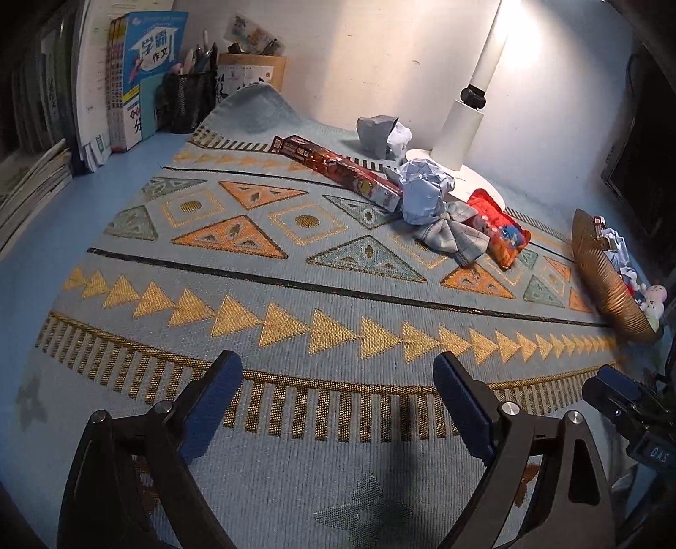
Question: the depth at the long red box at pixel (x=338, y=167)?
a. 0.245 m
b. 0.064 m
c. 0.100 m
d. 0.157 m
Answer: a

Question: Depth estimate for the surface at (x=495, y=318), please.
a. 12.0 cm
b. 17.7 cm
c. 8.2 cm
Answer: b

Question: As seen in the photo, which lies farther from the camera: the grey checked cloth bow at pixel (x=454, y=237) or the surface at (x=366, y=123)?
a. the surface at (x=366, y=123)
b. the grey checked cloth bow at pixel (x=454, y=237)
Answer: a

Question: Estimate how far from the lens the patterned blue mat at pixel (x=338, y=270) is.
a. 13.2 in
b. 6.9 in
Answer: b

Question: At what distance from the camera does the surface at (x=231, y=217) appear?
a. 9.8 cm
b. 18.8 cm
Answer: b

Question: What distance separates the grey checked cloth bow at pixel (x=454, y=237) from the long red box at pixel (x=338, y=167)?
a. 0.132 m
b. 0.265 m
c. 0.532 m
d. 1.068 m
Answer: a

